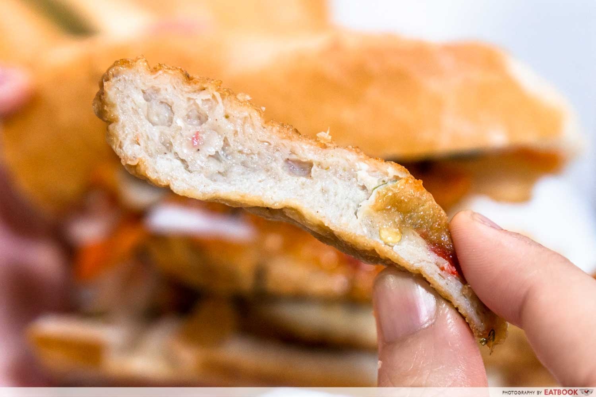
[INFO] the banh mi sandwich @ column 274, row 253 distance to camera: 0.149 m
